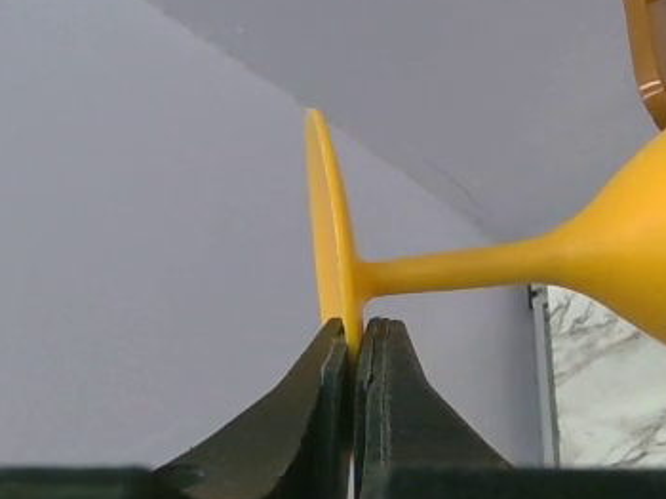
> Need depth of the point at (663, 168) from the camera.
approximately 133 millimeters
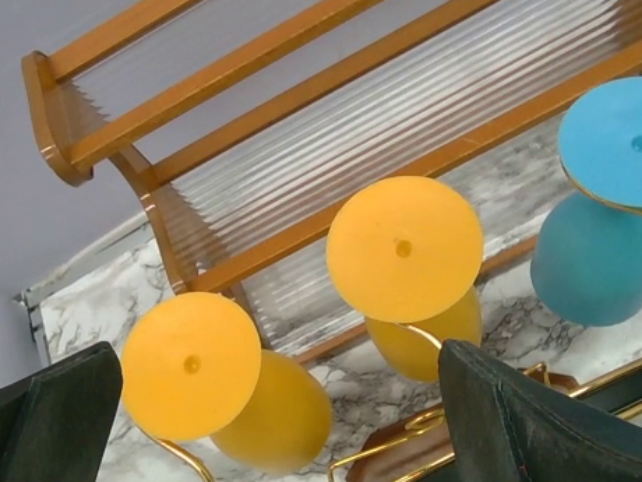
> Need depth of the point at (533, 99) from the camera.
approximately 417 millimeters
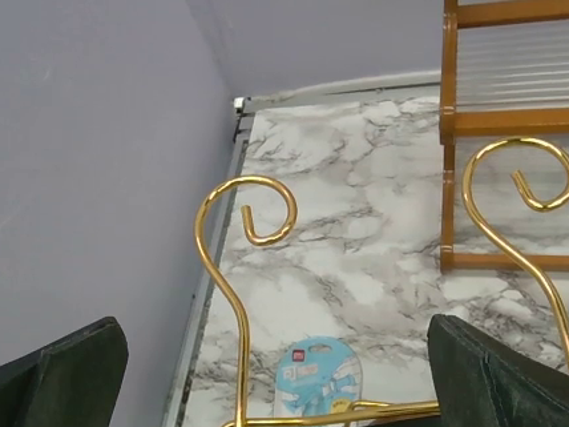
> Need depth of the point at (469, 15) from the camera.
approximately 458 millimeters
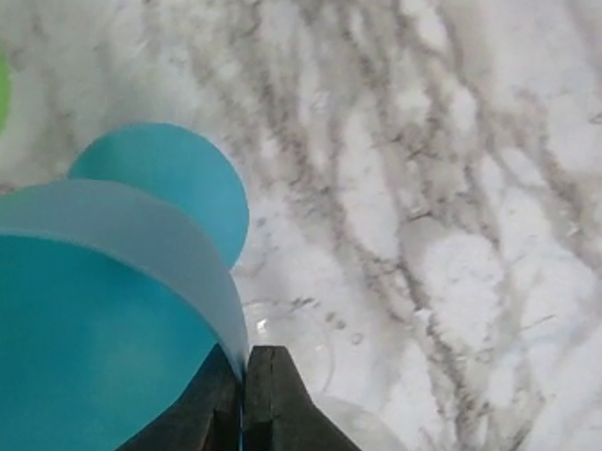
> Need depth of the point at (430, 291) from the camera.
approximately 364 millimeters
